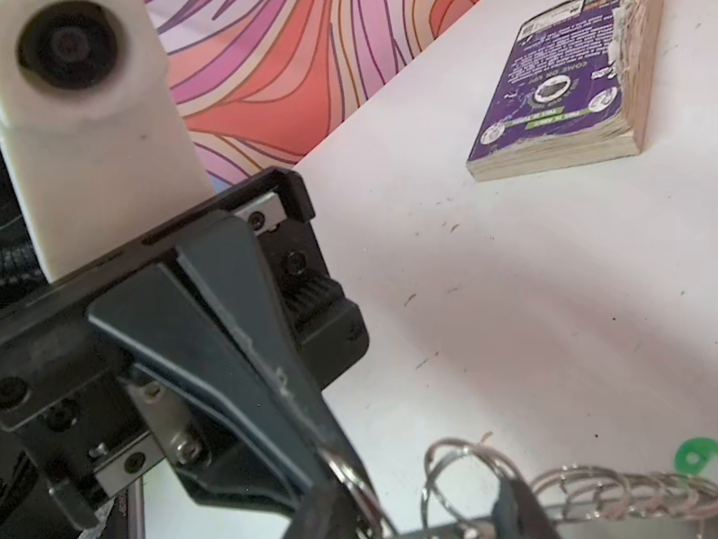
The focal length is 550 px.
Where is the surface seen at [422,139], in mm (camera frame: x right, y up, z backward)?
(63, 122, -528)

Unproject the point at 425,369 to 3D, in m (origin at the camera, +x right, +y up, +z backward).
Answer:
(0.043, -0.056, -0.347)

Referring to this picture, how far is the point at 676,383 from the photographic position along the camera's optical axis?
0.820ft

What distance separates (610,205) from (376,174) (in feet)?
0.831

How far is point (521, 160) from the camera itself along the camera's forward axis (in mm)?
395

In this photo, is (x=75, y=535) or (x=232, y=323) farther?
(x=75, y=535)

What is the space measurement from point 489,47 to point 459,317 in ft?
1.134

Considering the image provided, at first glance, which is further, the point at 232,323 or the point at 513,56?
the point at 513,56

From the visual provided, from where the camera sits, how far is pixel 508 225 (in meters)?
0.380

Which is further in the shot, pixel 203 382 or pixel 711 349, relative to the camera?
pixel 711 349

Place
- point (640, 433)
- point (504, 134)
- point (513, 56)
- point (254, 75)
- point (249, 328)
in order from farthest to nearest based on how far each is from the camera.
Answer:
1. point (254, 75)
2. point (513, 56)
3. point (504, 134)
4. point (640, 433)
5. point (249, 328)

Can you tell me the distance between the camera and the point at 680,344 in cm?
25.8

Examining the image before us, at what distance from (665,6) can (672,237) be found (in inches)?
10.05

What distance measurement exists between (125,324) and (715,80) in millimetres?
390

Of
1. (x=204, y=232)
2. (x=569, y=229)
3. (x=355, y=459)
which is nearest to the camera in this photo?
(x=355, y=459)

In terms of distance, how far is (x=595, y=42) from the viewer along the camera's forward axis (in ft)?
1.336

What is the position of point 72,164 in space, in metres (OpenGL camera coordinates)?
(-0.072, 0.026, -0.145)

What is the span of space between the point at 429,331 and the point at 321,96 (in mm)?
422

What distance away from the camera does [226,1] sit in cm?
61.5

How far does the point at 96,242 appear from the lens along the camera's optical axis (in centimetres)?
16.4

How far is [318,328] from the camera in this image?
0.621 ft

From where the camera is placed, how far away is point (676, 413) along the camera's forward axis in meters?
0.243

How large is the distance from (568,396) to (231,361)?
206mm
